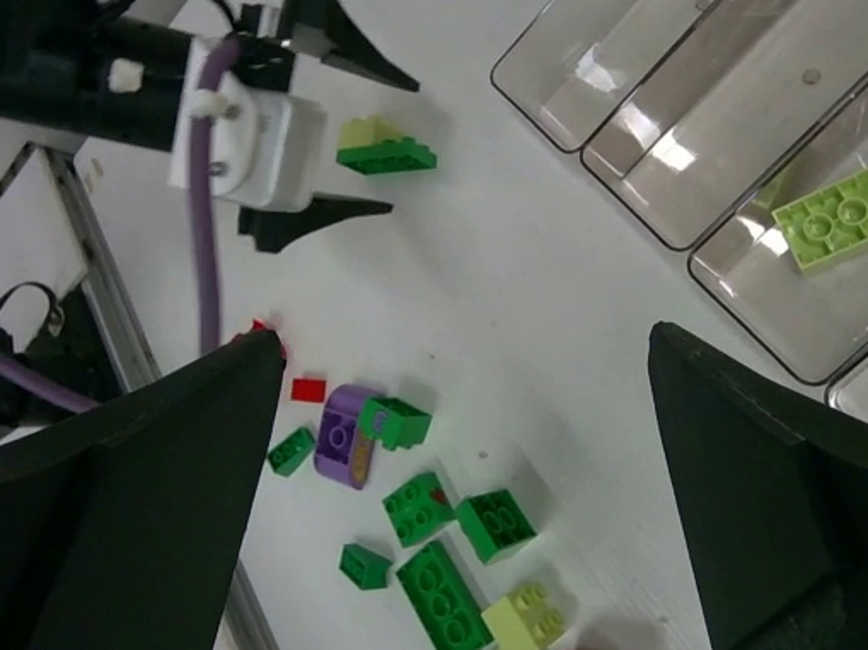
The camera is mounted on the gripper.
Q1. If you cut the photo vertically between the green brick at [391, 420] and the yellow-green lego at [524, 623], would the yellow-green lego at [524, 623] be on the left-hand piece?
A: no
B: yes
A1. A

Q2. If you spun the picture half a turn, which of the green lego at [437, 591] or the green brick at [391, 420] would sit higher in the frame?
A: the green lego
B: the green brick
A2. A

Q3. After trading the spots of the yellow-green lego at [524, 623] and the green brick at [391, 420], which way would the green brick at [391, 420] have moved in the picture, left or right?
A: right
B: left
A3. A

